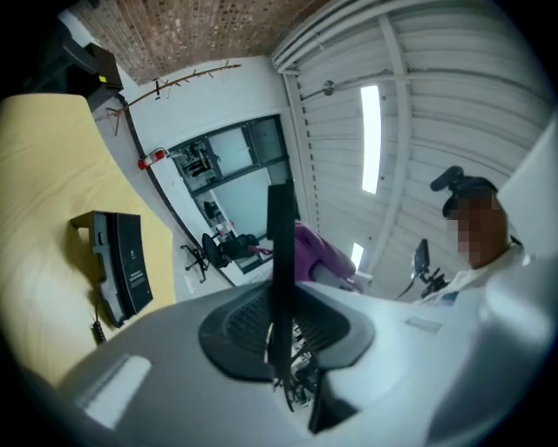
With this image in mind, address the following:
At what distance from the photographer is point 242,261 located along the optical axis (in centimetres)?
350.2

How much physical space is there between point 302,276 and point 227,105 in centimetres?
245.8

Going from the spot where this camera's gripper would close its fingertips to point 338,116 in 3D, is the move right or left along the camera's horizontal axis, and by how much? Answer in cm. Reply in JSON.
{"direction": "right", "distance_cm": 85.4}

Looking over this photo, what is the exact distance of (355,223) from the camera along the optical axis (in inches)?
89.31

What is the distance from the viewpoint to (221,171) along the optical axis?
2216 mm

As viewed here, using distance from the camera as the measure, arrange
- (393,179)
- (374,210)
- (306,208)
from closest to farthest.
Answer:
(393,179) → (374,210) → (306,208)

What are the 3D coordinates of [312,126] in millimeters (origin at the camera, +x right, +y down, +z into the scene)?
(591, -1689, 2041)

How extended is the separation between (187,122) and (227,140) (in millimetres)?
748

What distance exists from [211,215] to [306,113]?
2.65 meters

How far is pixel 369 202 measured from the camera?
5.908ft

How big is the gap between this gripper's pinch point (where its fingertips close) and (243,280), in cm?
375.6

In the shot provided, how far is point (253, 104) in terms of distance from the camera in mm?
1732

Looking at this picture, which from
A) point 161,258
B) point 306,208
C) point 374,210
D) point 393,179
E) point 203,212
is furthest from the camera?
point 306,208

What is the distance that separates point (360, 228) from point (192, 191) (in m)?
3.13

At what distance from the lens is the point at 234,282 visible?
10.440ft

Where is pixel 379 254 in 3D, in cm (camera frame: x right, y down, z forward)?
(159.6, 55.7, 176.8)

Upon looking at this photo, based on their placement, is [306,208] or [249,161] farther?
[306,208]

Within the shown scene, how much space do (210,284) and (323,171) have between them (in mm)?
2914

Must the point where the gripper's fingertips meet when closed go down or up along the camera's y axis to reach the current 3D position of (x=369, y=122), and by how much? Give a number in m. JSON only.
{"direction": "up", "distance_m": 0.999}

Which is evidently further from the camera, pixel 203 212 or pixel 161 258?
pixel 203 212

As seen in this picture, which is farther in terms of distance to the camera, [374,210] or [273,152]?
[273,152]

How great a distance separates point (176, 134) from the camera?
1.41m

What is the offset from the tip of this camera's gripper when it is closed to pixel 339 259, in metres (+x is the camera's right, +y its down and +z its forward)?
(0.069, -0.002, 0.047)

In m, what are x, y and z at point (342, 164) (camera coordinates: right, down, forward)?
(1.026, -0.907, 1.949)

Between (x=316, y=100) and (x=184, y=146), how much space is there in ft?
7.45

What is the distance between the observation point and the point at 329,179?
2383 millimetres

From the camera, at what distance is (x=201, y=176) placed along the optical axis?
2.08 metres
